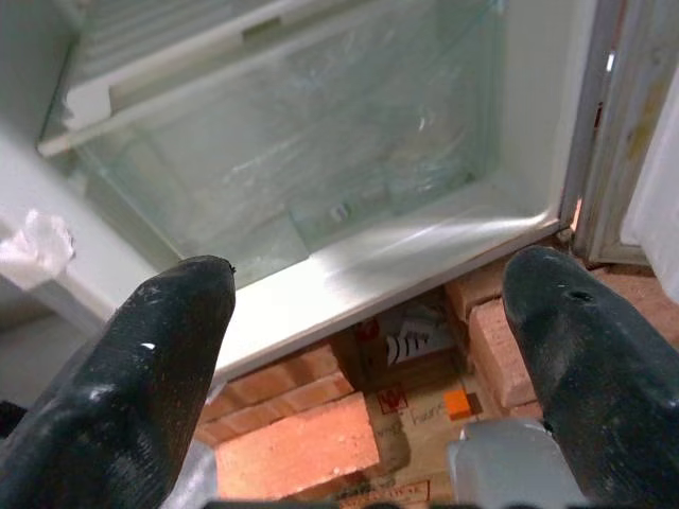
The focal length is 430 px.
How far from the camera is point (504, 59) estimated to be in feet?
1.259

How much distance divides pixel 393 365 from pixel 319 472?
179 millimetres

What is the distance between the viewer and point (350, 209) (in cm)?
45.6

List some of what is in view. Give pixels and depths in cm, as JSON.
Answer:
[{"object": "bricks", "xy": [309, 446], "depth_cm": 50.9}]

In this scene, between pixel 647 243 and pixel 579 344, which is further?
pixel 647 243

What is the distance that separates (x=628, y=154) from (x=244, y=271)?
0.355 metres

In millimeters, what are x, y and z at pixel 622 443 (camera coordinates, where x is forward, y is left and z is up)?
(61, -40, -27)

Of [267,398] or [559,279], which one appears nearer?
[559,279]

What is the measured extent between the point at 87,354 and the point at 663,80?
0.336 metres

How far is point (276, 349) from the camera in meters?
0.425

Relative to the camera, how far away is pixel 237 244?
1.417 feet

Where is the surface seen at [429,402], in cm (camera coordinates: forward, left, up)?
(56.7, -11.6, -19.8)

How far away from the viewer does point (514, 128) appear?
1.379 feet

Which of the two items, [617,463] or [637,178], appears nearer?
[617,463]

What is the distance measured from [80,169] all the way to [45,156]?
23 mm

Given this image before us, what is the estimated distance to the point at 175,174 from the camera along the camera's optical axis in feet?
1.171

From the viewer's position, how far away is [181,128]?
0.330 m

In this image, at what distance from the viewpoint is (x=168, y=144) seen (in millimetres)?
335
